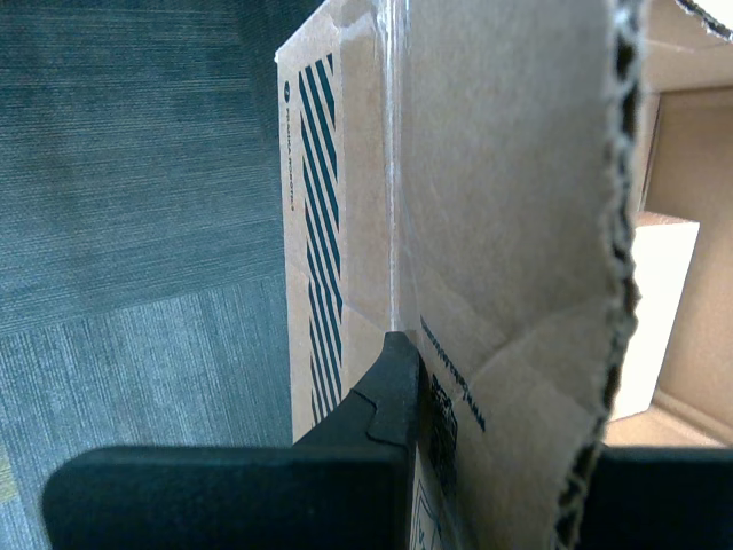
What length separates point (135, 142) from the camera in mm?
240

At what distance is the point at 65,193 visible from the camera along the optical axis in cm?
22.7

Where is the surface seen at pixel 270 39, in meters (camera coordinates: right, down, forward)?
(-0.063, -0.143, 0.268)

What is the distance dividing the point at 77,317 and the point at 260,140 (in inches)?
5.45

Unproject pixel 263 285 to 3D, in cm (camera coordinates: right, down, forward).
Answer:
(-6.8, 0.4, 27.2)

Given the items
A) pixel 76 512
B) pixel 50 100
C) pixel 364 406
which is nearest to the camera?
pixel 76 512

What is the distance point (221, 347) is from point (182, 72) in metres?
0.156

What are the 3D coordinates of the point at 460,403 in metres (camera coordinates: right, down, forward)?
(0.014, 0.020, 0.073)

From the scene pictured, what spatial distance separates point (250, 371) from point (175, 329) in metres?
0.049

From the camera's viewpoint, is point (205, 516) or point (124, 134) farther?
point (124, 134)

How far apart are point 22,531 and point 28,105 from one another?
0.211 m

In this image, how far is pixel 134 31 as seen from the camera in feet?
0.779

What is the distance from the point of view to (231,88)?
0.854 ft

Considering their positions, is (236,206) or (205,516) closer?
(205,516)

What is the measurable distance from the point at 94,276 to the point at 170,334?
4.8cm

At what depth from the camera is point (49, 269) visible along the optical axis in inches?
8.83

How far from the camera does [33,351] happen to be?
0.729 ft

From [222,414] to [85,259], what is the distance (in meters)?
0.113

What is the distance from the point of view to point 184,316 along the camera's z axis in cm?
25.3

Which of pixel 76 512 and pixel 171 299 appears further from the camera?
pixel 171 299

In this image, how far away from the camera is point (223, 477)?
3.4 centimetres

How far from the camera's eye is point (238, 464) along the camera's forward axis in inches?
1.33

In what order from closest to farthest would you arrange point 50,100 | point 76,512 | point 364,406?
1. point 76,512
2. point 364,406
3. point 50,100
